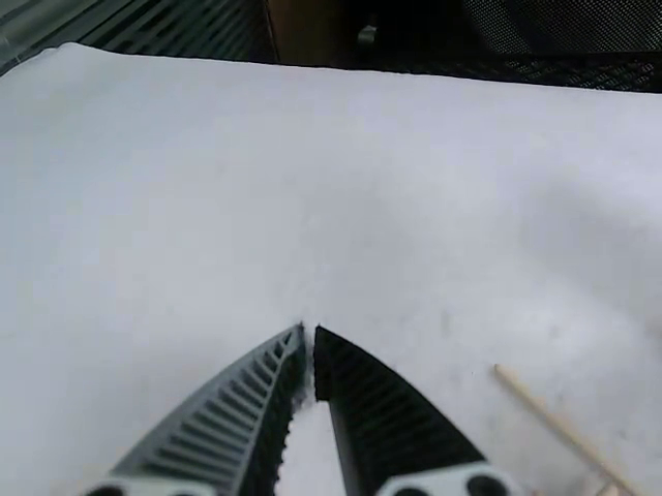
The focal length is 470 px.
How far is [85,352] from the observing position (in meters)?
0.26

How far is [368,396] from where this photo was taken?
0.340ft

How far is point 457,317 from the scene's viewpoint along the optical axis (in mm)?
253

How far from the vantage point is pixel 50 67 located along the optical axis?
1.606 feet

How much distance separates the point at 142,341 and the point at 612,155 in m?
0.33

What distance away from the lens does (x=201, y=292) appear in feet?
0.91

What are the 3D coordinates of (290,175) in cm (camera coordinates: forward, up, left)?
(34.6, 5.5, 3.1)

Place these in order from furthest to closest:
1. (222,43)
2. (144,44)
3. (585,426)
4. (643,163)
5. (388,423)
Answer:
(222,43), (144,44), (643,163), (585,426), (388,423)

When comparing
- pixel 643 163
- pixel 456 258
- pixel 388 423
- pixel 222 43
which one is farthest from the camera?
pixel 222 43

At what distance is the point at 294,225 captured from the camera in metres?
0.31

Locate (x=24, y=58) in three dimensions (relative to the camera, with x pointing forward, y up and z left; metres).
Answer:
(0.542, 0.222, 0.357)

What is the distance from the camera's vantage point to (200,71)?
0.46 m

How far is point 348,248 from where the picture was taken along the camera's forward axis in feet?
0.96

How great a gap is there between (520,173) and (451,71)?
0.38 metres

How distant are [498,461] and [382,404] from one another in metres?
0.14

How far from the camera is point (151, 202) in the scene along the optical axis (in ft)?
1.10

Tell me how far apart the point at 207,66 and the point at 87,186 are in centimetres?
18.9

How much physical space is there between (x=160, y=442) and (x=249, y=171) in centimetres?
28.4

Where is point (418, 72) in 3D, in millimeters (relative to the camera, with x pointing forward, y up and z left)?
(665, 251, -124)

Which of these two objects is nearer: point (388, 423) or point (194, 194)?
point (388, 423)

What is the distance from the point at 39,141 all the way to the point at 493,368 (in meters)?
0.40

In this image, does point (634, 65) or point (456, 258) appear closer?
point (456, 258)

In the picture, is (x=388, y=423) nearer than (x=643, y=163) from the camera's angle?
Yes
